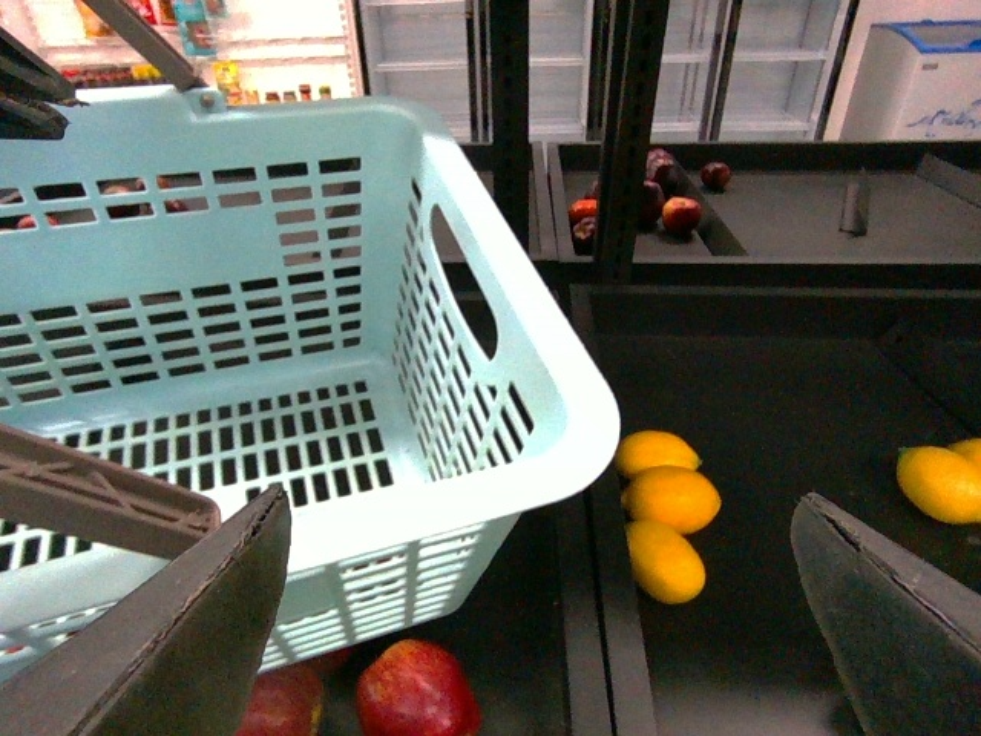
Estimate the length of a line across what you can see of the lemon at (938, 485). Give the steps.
Real span ≈ 7.1 cm
Endpoints: (938, 448), (938, 520)
Apparent span = 520 - 448 = 72 px
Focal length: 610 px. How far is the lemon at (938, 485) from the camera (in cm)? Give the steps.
Depth = focal length × real span / apparent span = 610 × 7.1 / 72 = 60.2 cm
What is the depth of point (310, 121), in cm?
35.0
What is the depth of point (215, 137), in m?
0.338
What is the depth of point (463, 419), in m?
0.324
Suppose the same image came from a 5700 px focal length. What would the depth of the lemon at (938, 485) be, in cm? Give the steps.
Depth = focal length × real span / apparent span = 5700 × 7.1 / 72 = 562.1 cm
